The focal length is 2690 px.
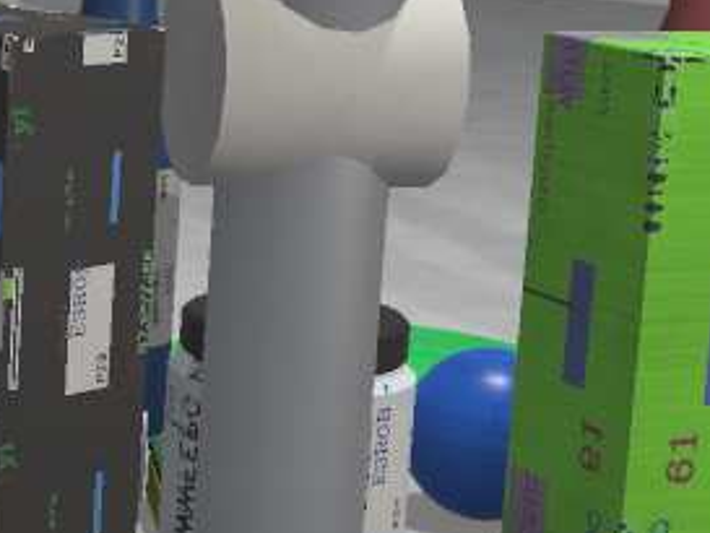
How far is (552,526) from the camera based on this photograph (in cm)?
95.9

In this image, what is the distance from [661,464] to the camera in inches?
36.49

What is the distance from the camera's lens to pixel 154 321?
1117mm

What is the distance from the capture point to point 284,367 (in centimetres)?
78.2
